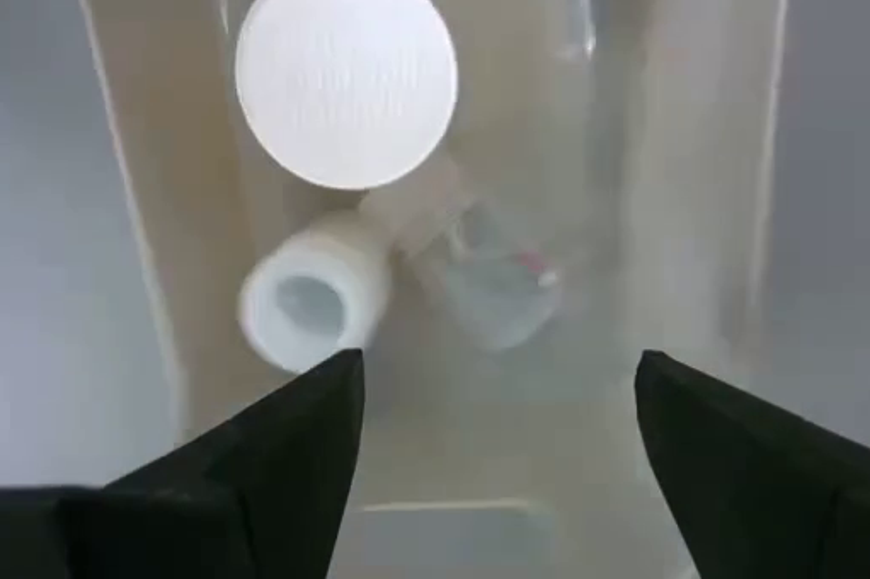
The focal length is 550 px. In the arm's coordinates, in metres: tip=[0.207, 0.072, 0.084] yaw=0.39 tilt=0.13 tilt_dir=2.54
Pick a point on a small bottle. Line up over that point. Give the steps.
Small bottle: at (489, 280)
Spot straight below the gripper: (498, 271)
Offset right in the picture ≈ -0.002 m
Offset up in the picture ≈ -0.003 m
Picture right, in the arm's axes = (cos(yaw), sin(yaw)) = (cos(0.39), sin(0.39)) = (0.925, 0.380)
Picture up, in the arm's axes = (-sin(yaw), cos(yaw)) = (-0.380, 0.925)
Move = offset right * picture right + offset up * picture up = -0.002 * (0.925, 0.380) + (-0.003) * (-0.380, 0.925) = (-0.001, -0.004) m
New position = tip + move = (0.207, 0.072) + (-0.001, -0.004) = (0.206, 0.068) m
Length of the move = sqrt((-0.001)^2 + (-0.004)^2) = 0.004 m
Already lined up (within 0.02 m)? 0.004 < 0.02, so yes
